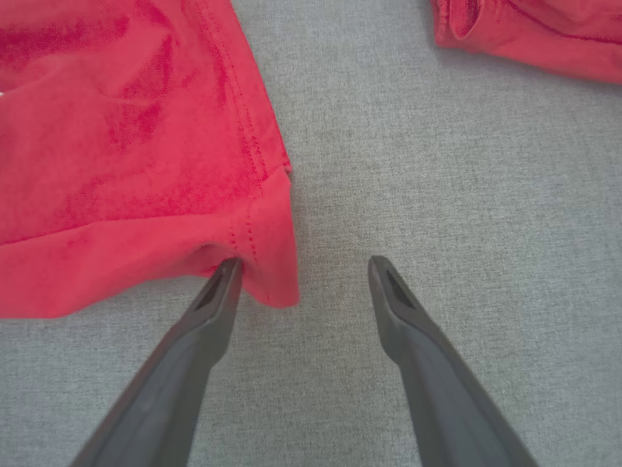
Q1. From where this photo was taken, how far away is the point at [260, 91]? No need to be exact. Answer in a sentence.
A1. From the viewpoint of this photo, the point at [260, 91] is 17 centimetres away.

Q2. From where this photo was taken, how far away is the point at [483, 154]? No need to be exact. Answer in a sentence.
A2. From the viewpoint of this photo, the point at [483, 154] is 16 centimetres away.

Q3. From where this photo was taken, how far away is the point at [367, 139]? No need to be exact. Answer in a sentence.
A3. From the viewpoint of this photo, the point at [367, 139] is 16 centimetres away.

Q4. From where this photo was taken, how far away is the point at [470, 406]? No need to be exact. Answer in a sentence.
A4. From the viewpoint of this photo, the point at [470, 406] is 6 centimetres away.

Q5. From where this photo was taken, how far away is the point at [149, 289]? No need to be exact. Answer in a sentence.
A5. From the viewpoint of this photo, the point at [149, 289] is 14 centimetres away.

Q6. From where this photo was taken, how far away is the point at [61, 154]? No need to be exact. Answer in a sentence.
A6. From the viewpoint of this photo, the point at [61, 154] is 15 centimetres away.

